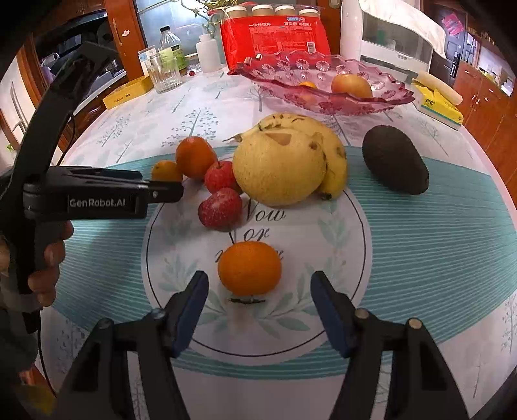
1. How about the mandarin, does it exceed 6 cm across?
No.
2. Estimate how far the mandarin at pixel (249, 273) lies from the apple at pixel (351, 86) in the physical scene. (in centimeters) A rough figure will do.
28
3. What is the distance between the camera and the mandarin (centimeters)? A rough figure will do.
11
